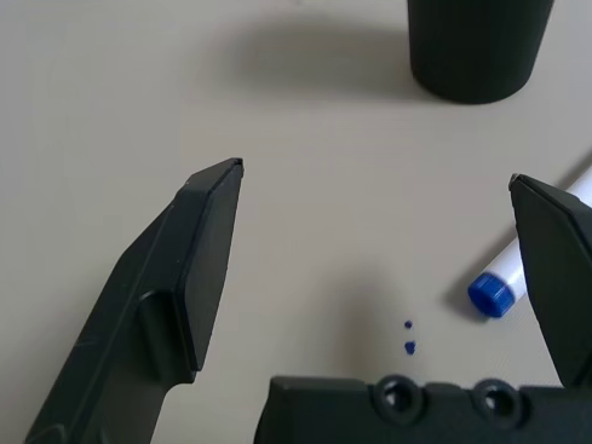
Estimate the distance between the camera and the blue cap seen at column 493, row 297.
(A) 3 cm
(B) 15 cm
(C) 7 cm
-> (B) 15 cm
Quick one: is the blue cap seen at column 493, row 297 under 3 cm wide?
(A) Yes
(B) No
-> (A) Yes
